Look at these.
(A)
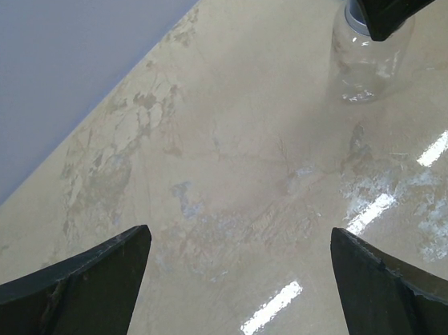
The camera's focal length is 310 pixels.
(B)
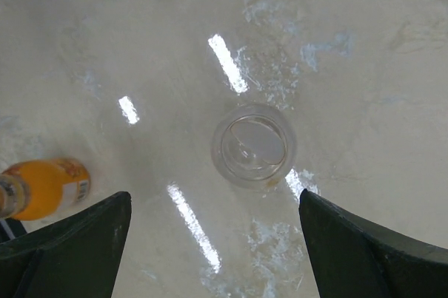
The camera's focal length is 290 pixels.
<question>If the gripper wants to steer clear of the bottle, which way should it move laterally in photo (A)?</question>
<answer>left</answer>
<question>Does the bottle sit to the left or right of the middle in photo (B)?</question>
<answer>left</answer>
